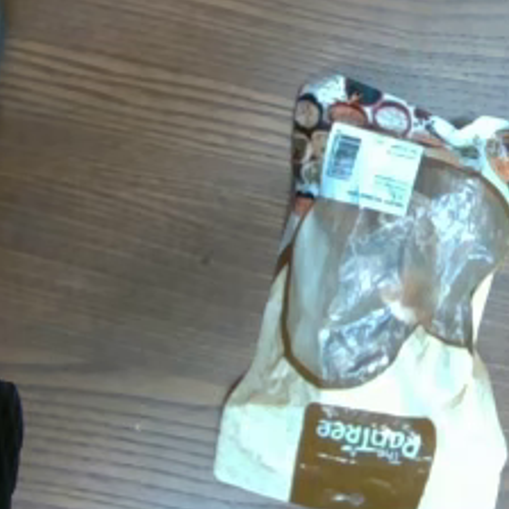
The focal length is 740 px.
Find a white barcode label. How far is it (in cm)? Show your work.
Position in the image: (371, 160)
Opposite edges: (325, 158), (413, 181)
Size in pixels = sqrt((413 - 325)^2 + (181 - 158)^2) = 91 px
True size ≈ 4.7 cm
Depth = focal length * true size / size in pixels = 740 * 4.7 / 91 = 38.2 cm
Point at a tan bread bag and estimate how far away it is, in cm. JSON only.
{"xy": [362, 428], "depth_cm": 37.4}
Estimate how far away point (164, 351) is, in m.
0.40
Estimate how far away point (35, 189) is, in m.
0.39
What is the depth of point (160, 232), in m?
0.40
